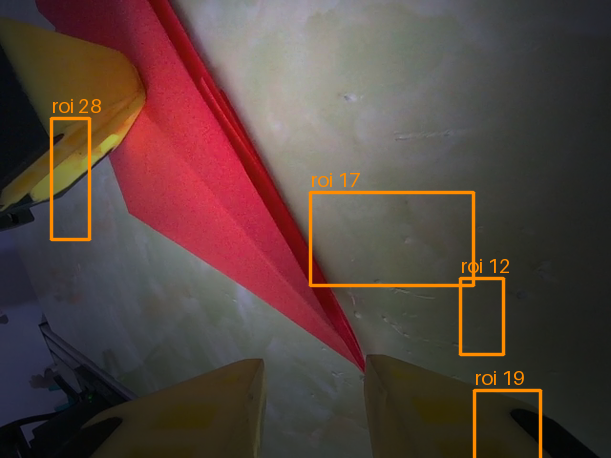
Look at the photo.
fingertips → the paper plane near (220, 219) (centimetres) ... 6.7
